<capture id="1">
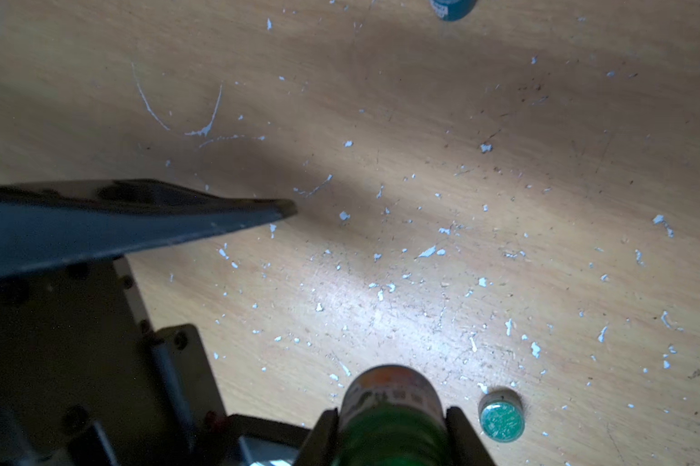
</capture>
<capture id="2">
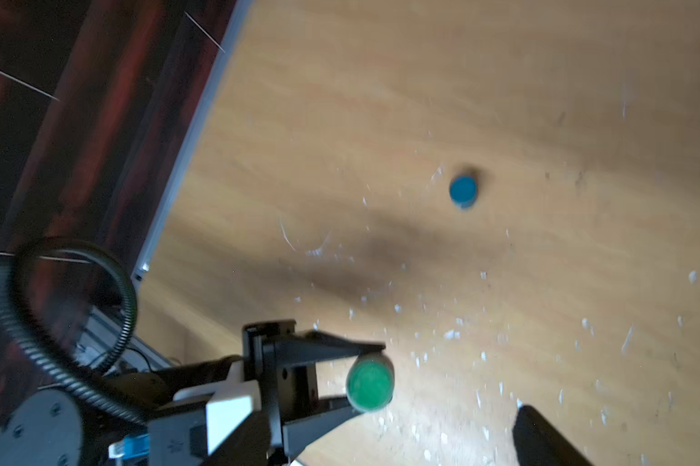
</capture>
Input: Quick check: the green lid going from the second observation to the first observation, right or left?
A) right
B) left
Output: A) right
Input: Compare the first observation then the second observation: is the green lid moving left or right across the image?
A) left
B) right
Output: A) left
